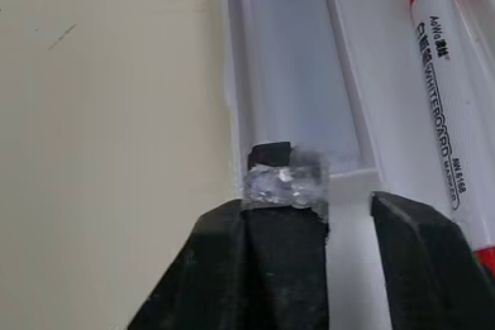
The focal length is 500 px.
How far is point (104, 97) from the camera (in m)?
0.179
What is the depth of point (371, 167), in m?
0.151
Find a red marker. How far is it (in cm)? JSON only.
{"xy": [479, 206], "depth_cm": 13.8}
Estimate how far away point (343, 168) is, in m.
0.151
